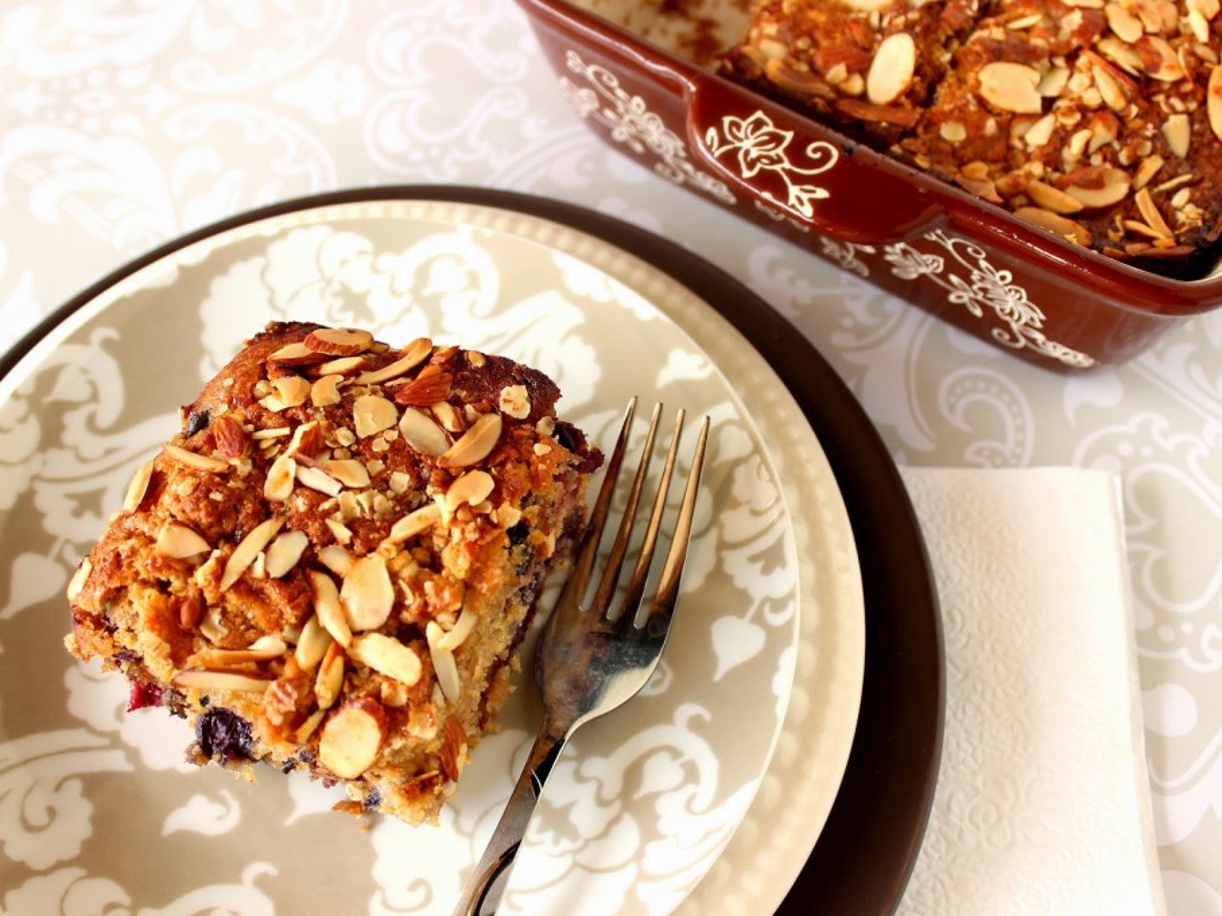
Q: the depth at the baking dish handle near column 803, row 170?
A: 37.8 centimeters.
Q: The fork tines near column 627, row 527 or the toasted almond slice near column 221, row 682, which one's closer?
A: The toasted almond slice.
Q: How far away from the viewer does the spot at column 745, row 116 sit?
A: 37.8 centimeters.
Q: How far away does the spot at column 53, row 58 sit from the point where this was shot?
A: 49.4 centimeters.
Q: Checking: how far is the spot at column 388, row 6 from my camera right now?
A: 50.6 centimeters.
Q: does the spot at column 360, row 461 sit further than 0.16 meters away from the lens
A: Yes.
